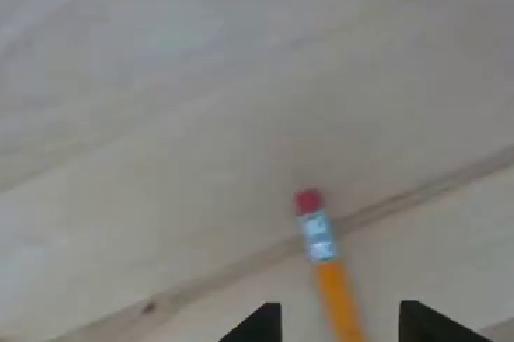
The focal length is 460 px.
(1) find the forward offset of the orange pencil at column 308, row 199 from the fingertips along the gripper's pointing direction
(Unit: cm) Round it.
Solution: 3
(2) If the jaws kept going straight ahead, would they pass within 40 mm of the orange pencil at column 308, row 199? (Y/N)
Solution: Y
